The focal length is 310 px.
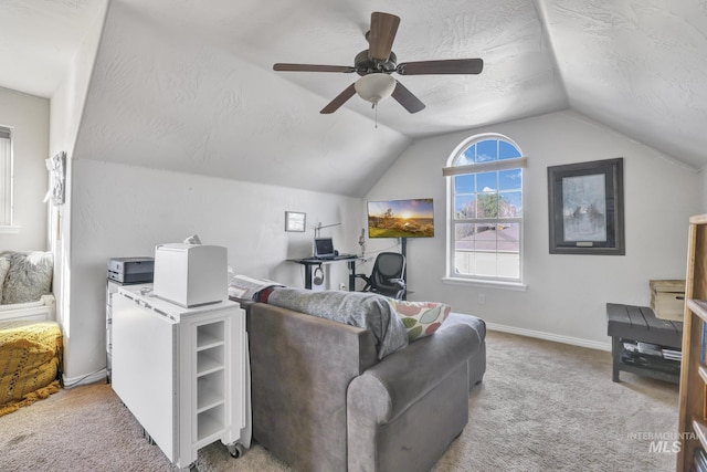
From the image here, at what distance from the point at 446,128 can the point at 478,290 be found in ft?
6.98

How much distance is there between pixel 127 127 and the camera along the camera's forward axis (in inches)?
96.8

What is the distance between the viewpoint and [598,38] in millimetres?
1725

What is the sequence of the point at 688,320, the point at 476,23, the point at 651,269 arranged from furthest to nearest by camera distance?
the point at 651,269, the point at 476,23, the point at 688,320

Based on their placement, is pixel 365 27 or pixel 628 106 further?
pixel 628 106

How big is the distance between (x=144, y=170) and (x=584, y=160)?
4406mm

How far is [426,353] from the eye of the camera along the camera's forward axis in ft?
4.62

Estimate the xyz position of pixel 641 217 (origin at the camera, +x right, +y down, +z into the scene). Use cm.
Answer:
(281, -18, 298)

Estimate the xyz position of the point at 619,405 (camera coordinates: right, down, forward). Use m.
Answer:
(1.85, 1.18, 2.13)

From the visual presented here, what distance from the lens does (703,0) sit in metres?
1.12

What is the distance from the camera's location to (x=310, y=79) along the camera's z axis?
8.88 ft

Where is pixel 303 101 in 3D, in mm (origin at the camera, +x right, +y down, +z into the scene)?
(-495, -1328, 3010)

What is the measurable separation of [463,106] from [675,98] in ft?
5.49

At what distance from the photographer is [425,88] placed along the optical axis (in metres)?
2.86

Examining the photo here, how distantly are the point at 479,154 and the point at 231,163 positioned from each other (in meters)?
3.09

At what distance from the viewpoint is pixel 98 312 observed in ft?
8.24

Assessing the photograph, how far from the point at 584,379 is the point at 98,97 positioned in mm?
4306

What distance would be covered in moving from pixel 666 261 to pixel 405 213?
2716 mm

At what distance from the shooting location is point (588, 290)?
3.25m

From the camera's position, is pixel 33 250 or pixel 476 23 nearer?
pixel 476 23

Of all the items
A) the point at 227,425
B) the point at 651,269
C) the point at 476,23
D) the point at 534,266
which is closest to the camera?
the point at 227,425

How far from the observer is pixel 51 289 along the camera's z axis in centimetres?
286

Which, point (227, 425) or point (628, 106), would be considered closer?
point (227, 425)
